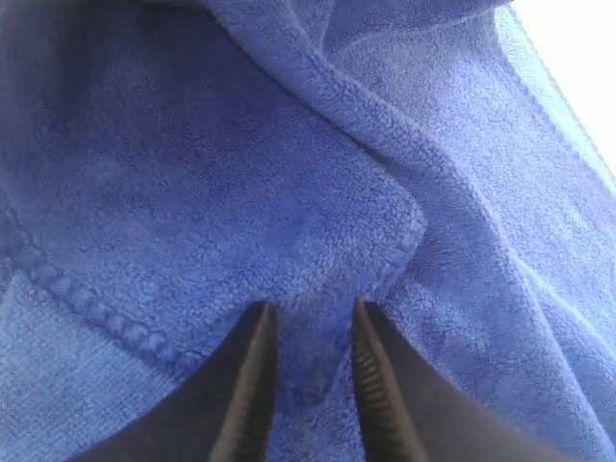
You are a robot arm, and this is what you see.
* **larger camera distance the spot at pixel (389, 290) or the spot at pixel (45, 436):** The spot at pixel (389, 290).
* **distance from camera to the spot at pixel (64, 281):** 12 cm.
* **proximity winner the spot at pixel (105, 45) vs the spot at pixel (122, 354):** The spot at pixel (122, 354).
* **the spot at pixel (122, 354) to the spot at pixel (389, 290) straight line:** 8 cm.
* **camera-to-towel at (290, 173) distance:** 16 cm.
